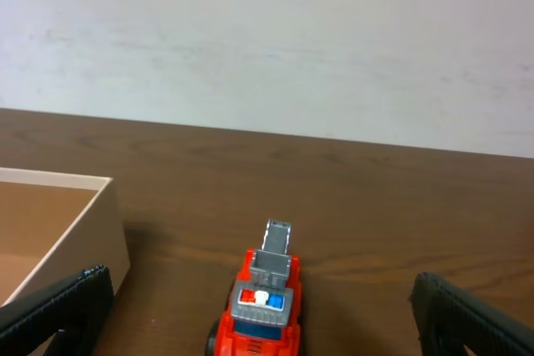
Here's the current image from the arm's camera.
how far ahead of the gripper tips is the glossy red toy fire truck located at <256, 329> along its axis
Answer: approx. 78 mm
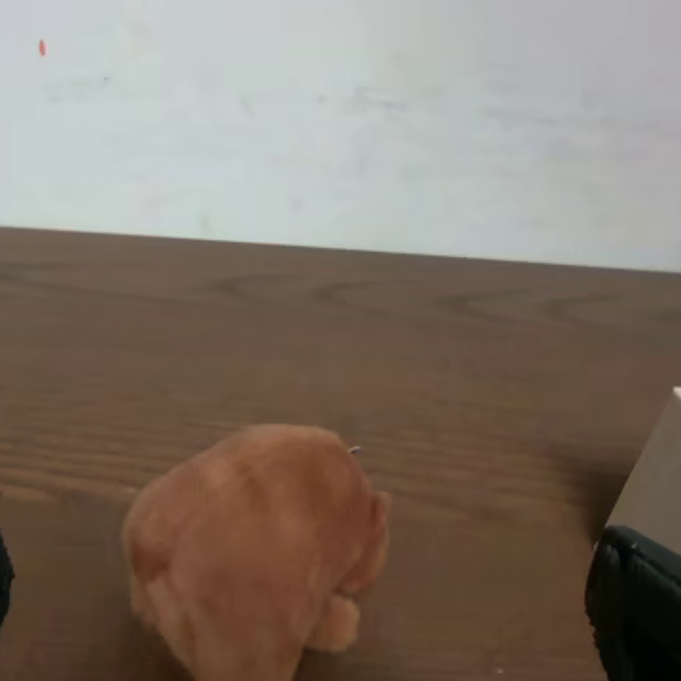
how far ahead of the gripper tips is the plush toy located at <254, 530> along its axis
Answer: approx. 92 mm
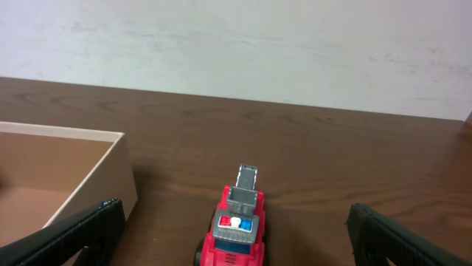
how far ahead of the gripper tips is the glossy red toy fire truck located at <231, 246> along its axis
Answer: approx. 78 mm
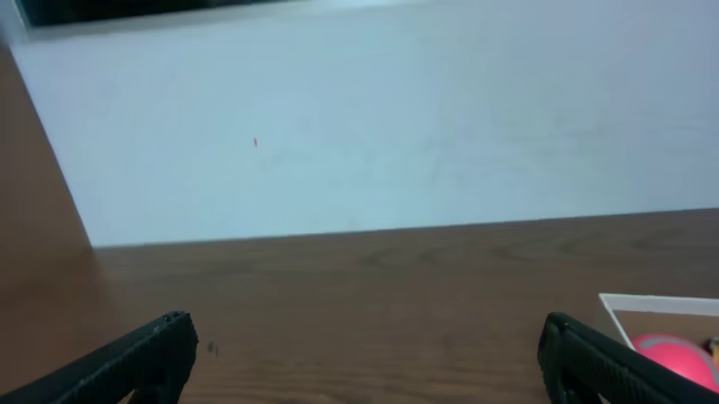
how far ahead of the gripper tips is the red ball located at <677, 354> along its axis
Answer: approx. 88 mm
